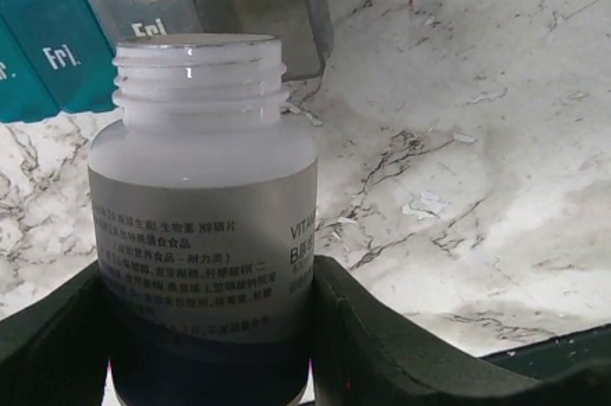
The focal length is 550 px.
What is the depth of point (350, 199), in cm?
19.6
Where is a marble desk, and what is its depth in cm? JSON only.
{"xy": [514, 107], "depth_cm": 15.4}
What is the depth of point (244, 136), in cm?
10.3
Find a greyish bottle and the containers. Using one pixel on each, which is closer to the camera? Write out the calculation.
Greyish bottle: at (203, 177), depth ~ 9.9 cm
Containers: at (139, 11), depth ~ 13.7 cm
Depths: 9.9 < 13.7
Closer: greyish bottle
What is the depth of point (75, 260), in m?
0.28
